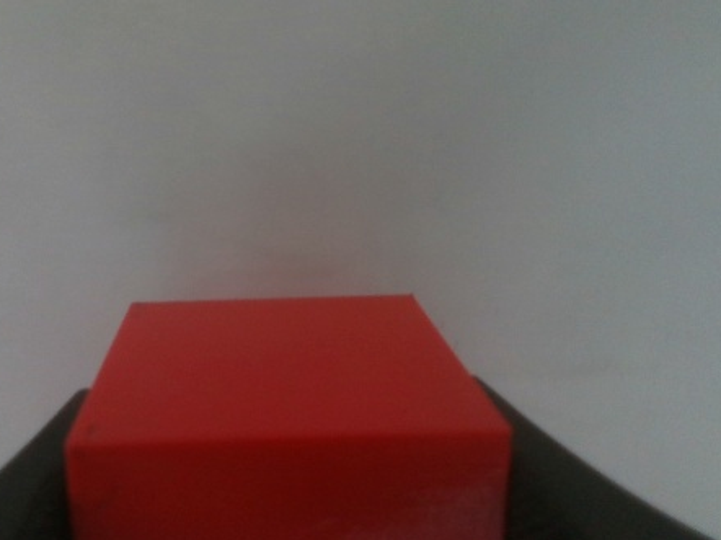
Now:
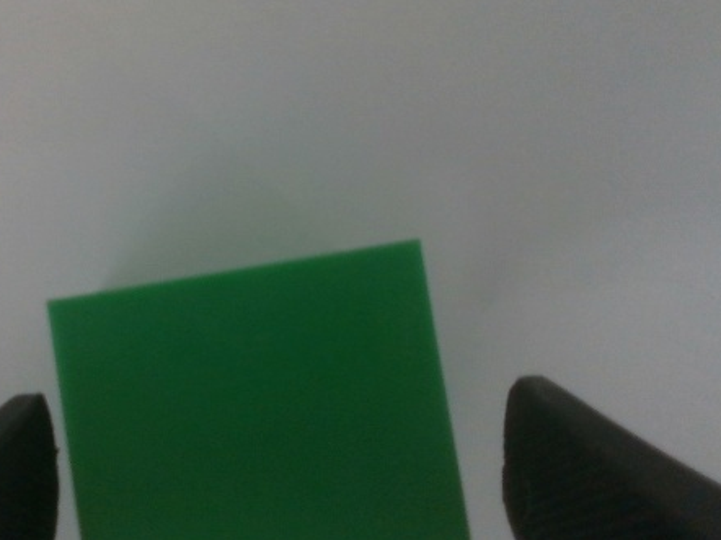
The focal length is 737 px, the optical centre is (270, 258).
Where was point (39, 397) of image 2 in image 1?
on the gripper
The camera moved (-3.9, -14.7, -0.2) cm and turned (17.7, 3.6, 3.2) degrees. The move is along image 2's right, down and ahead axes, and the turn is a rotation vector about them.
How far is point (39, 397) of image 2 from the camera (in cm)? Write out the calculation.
In image 1: it moves with the camera, so can't triangulate
Estimated depth: about 11.6 cm
